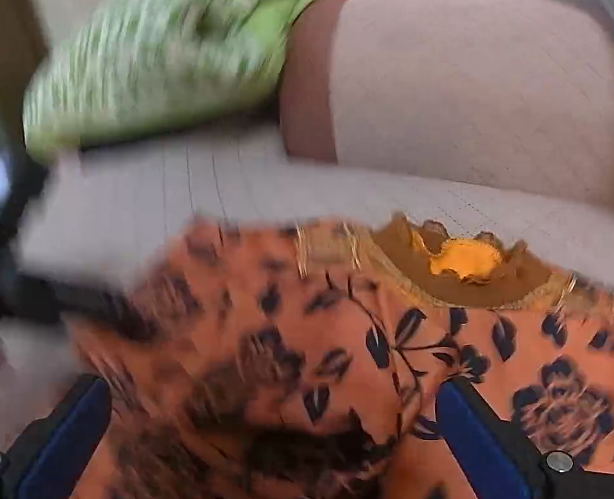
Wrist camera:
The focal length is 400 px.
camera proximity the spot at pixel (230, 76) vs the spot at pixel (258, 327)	The spot at pixel (258, 327)
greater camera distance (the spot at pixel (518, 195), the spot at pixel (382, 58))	The spot at pixel (382, 58)
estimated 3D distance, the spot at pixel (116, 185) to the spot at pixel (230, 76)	187 mm
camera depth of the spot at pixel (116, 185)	435 mm
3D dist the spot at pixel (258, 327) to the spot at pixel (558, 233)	254 mm
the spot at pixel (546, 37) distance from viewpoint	339 mm
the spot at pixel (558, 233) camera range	286 mm
